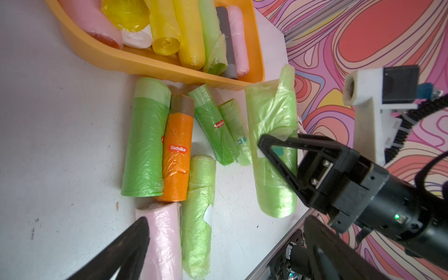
Along the gripper's forward direction, how far do the fingertips have left to the pink roll located at (162, 265)?
Answer:
40 mm
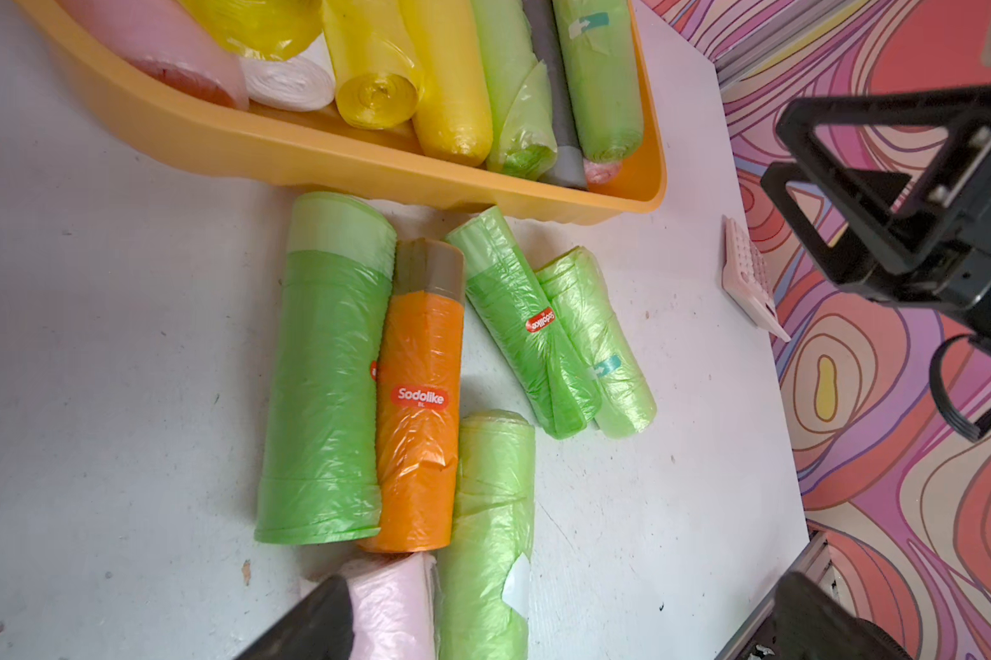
Along the gripper's forward direction, how far do the fingertips have left to the pink roll located at (134, 18)?
Answer:
122 mm
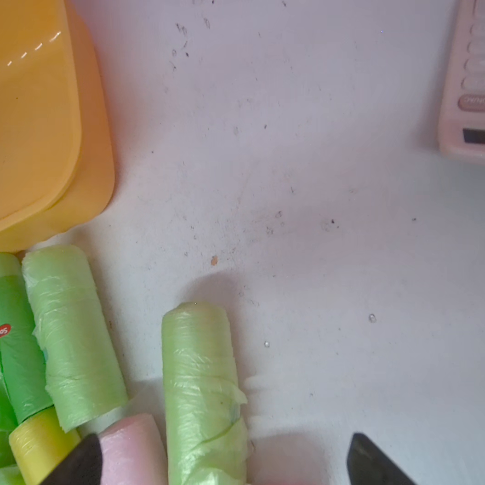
Along the gripper's forward direction, how far do the fingertips have left to the light green roll located at (206, 431)?
Answer:
76 mm
